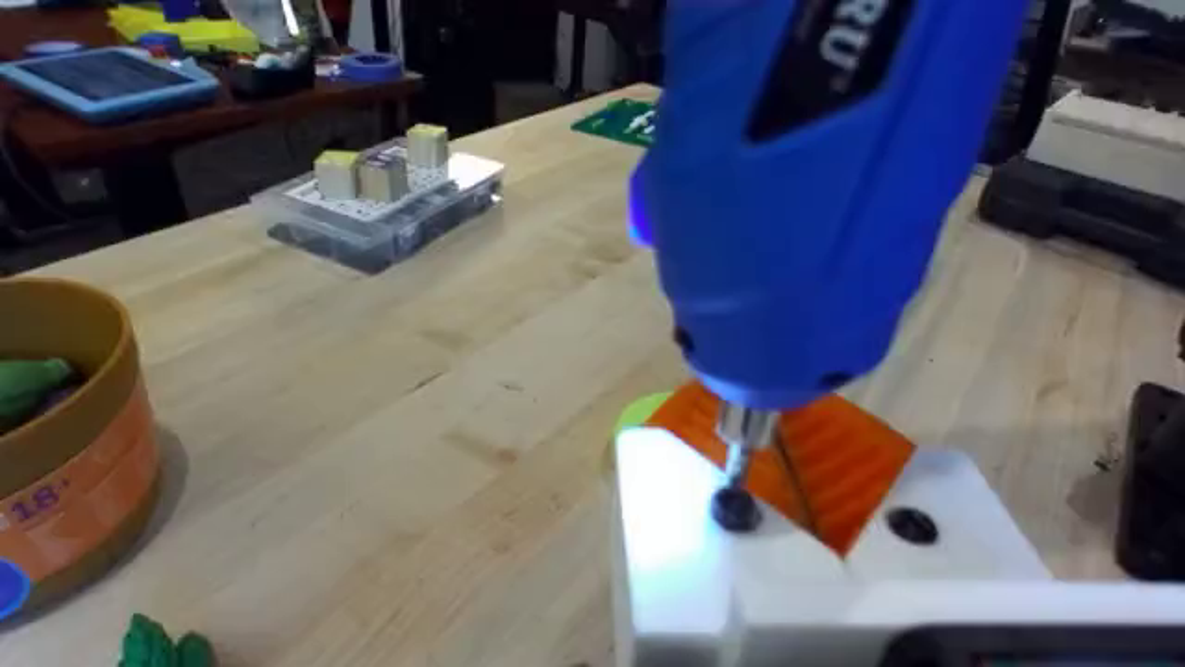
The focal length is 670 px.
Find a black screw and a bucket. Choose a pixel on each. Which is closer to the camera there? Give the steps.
Black screw: pixel (735, 510), depth ≈ 9.3 cm
Bucket: pixel (84, 471), depth ≈ 27.3 cm
Comparison: 9.3 < 27.3
Closer: black screw
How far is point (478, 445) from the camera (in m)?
0.386
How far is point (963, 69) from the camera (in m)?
0.074
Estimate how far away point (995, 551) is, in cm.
8.8
